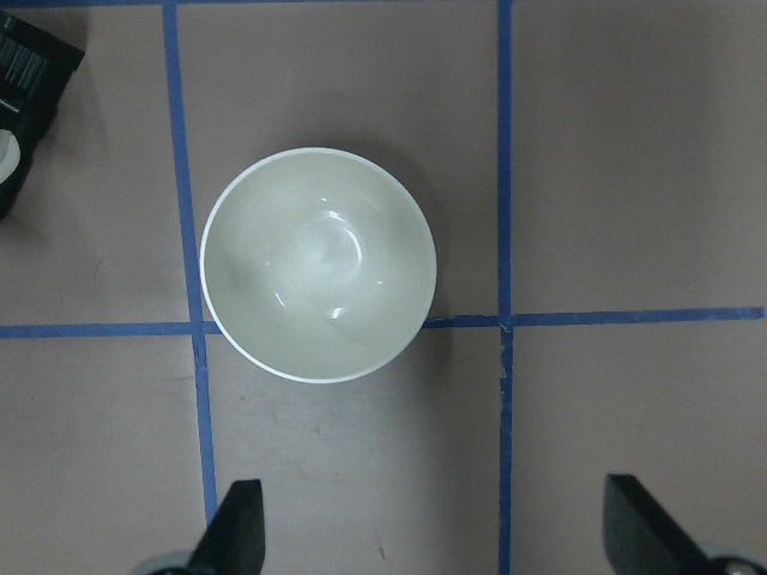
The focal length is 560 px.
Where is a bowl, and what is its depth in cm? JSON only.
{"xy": [318, 258], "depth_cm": 42.5}
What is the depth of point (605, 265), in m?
0.431
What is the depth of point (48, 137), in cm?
40.2
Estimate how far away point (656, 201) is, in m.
0.424
